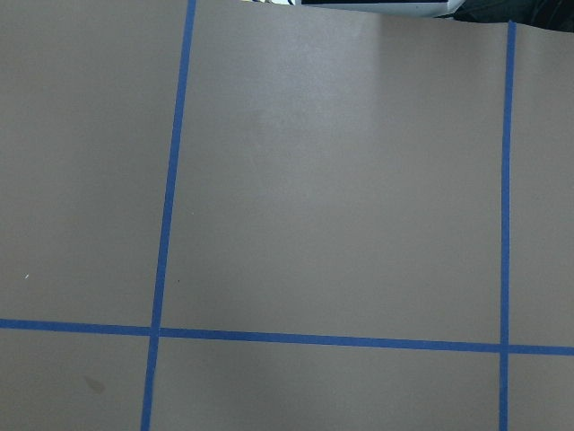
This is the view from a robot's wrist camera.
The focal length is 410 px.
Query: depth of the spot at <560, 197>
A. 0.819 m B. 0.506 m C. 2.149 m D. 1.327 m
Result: B. 0.506 m
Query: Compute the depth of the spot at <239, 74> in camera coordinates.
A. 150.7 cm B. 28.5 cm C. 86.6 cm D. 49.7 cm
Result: D. 49.7 cm
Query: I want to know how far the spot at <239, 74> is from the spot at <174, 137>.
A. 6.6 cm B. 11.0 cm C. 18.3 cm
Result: B. 11.0 cm
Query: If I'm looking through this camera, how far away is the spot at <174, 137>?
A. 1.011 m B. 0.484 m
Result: B. 0.484 m
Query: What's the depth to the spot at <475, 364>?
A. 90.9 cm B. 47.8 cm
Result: B. 47.8 cm
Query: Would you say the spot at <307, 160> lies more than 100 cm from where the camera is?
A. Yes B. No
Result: B. No
